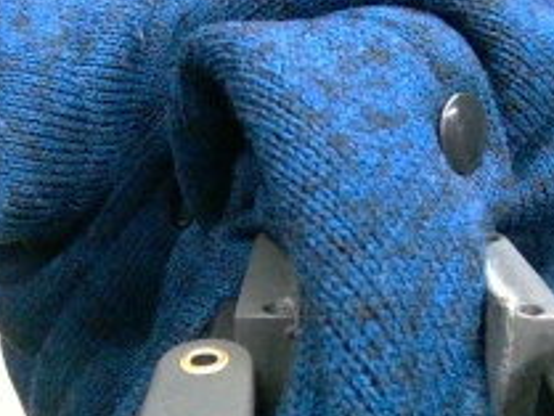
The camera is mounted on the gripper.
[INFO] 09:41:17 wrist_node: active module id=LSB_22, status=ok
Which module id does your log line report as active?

The active module id is LSB_22.

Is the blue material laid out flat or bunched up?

Bunched up

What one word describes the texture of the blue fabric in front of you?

Knitted

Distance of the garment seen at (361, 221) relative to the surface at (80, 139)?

5.4 cm

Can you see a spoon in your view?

No, there isn't one.

